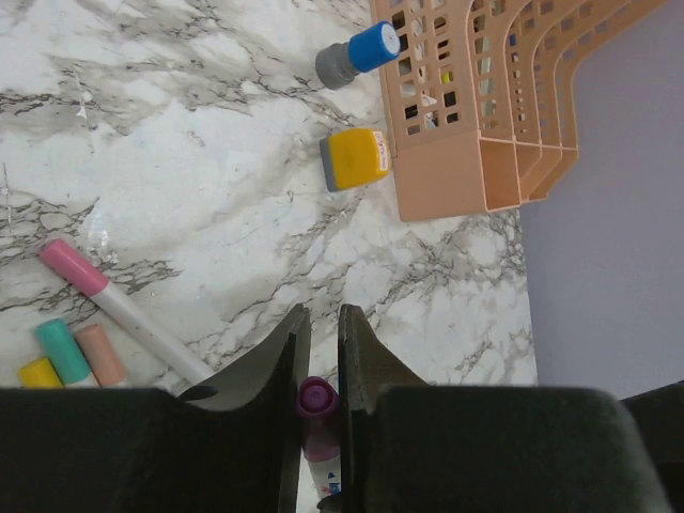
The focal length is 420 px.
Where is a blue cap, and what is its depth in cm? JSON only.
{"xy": [374, 47], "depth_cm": 30.2}
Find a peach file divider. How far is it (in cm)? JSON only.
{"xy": [569, 133], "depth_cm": 56.9}
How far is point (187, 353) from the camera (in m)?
0.239
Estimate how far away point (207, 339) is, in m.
0.257
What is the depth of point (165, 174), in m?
0.242
